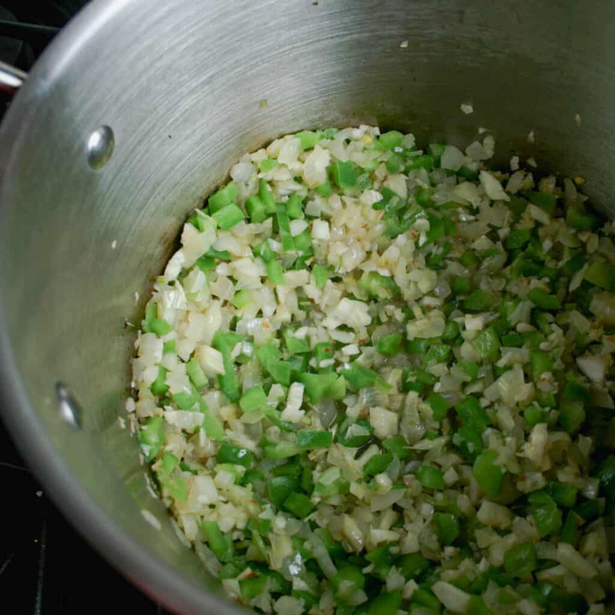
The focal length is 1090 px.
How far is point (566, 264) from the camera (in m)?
0.340
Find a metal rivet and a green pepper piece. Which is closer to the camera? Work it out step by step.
Metal rivet: pixel (68, 406), depth ≈ 26.9 cm
Green pepper piece: pixel (489, 473), depth ≈ 30.4 cm
Compare the depths: 26.9 < 30.4
Closer: metal rivet
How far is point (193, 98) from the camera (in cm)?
31.3
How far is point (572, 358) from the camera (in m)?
0.328
